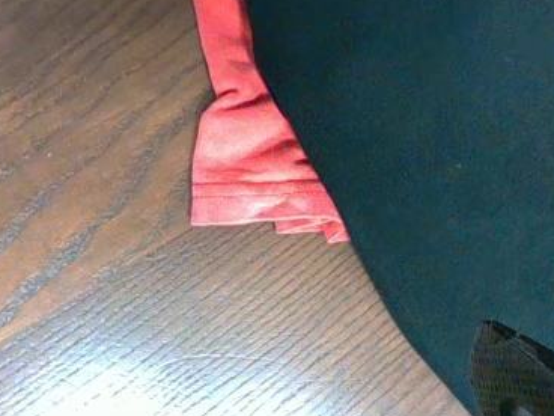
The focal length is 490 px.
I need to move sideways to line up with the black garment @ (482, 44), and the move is 13 centimeters right.
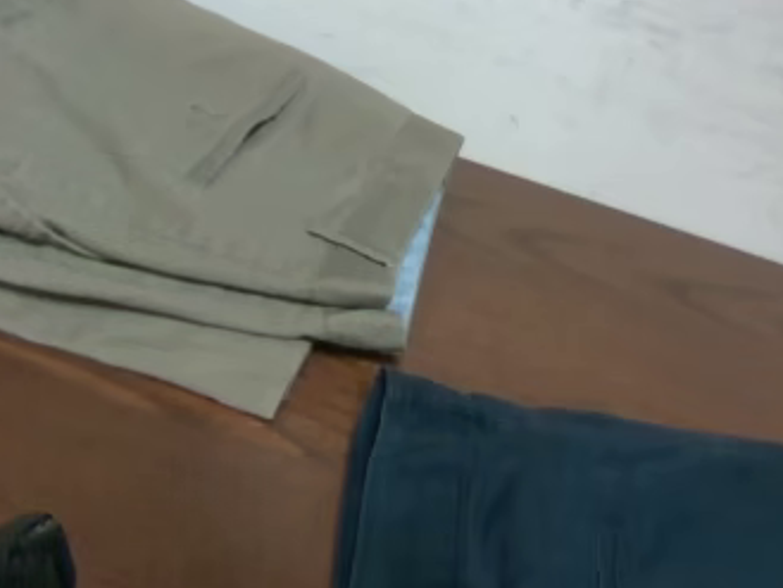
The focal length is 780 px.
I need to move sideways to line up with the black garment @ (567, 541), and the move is 5 centimeters right.
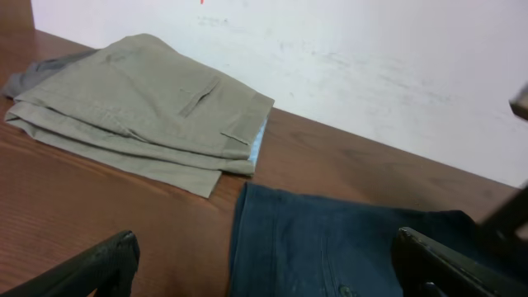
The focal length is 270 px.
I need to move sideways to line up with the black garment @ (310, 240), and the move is 5 centimeters right.
